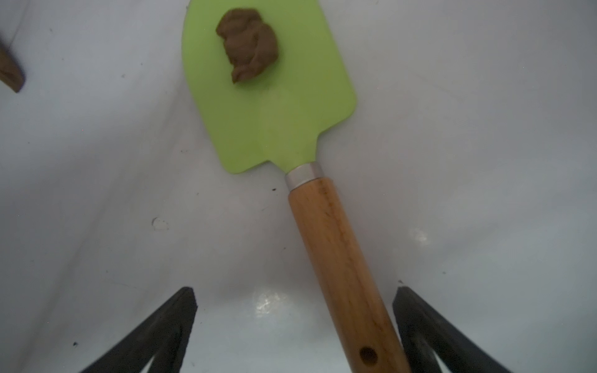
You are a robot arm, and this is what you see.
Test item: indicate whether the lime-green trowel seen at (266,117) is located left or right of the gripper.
left

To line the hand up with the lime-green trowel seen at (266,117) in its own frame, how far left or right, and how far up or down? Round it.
1in to the left; 3in up

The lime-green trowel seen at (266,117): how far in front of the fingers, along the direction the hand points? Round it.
2in

